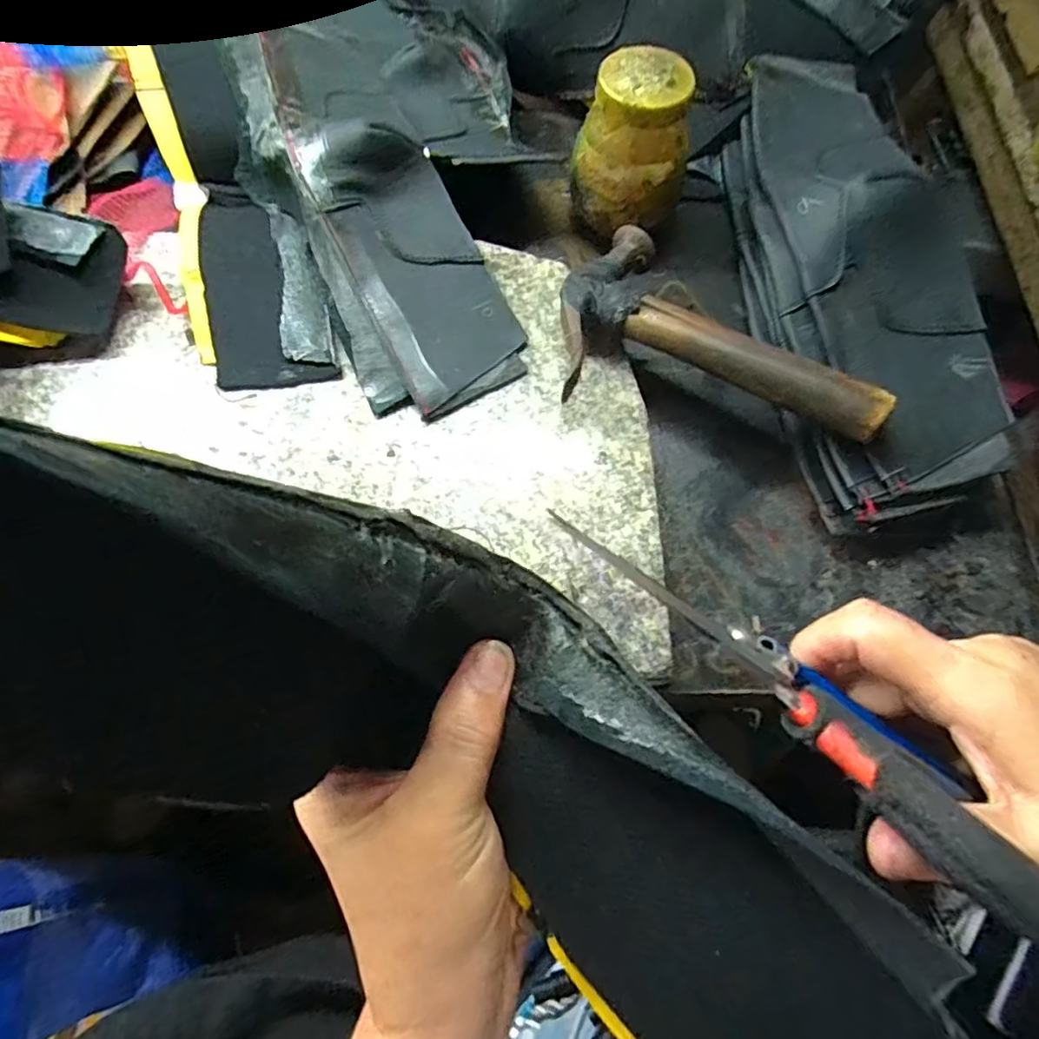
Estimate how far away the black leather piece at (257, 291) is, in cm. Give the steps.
Opposite edges: (246, 197), (275, 388)
Actual span parallel to the image plane ≈ 11.5 cm
Apparent span = √((275 − 246)² + (388 − 197)²) = 193 px
Focal length ≈ 610 px
Distance = focal length × actual span ÷ apparent span = 610 × 11.5 ÷ 193 = 36.3 cm
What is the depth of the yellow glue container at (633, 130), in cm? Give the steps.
Opposite edges: (651, 45), (608, 240)
Actual span parallel to the image plane ≈ 12.3 cm
Apparent span = √((651 − 608)² + (240 − 45)²) = 200 px
Distance = focal length × actual span ÷ apparent span = 610 × 12.3 ÷ 200 = 37.5 cm
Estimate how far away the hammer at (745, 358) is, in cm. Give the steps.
Opposite edges: (567, 352), (896, 398)
Actual span parallel to the image plane ≈ 18.4 cm
Apparent span = √((896 − 567)² + (398 − 352)²) = 332 px
Distance = focal length × actual span ÷ apparent span = 610 × 18.4 ÷ 332 = 33.8 cm
